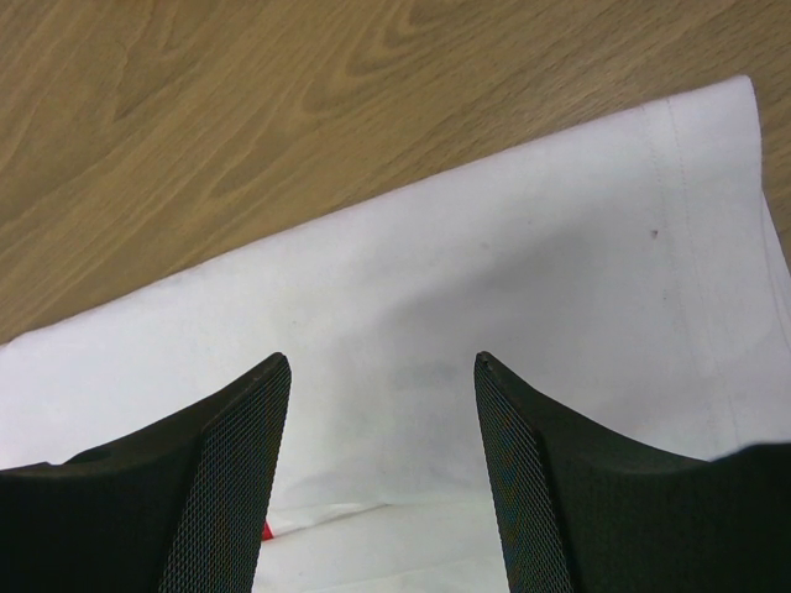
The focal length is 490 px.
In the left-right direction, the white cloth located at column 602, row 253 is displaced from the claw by 7.4 cm right.
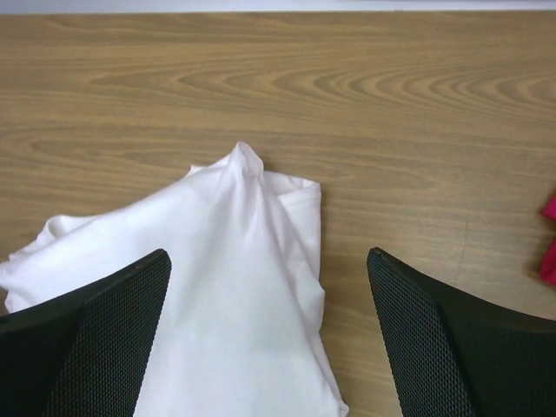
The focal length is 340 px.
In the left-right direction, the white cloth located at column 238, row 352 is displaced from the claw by 2.4 cm left.
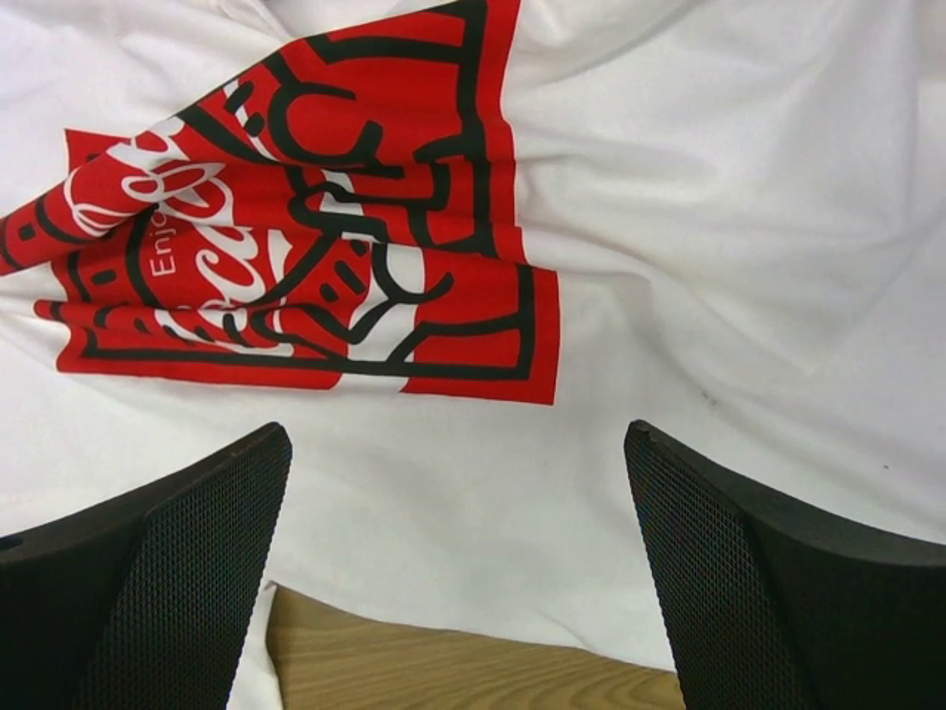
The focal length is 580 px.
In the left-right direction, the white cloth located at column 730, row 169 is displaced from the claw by 10.3 cm right.
